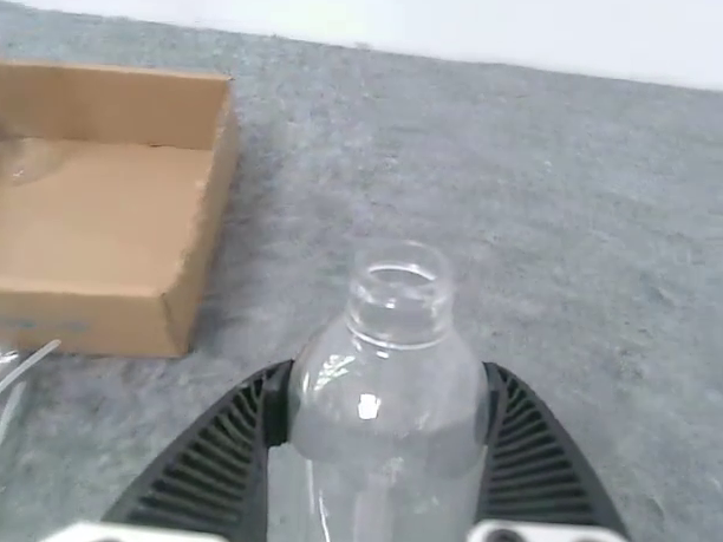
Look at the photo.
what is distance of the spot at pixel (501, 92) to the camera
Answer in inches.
That's 15.2 in.
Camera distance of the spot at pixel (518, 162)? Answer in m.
0.343 m.
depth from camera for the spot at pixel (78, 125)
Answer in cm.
Maybe 33.3 cm.
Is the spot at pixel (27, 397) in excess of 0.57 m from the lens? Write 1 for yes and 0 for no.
0
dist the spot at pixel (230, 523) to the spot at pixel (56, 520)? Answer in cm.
It's about 17.2 cm.
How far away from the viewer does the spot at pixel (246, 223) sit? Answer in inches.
Maybe 11.9 in.
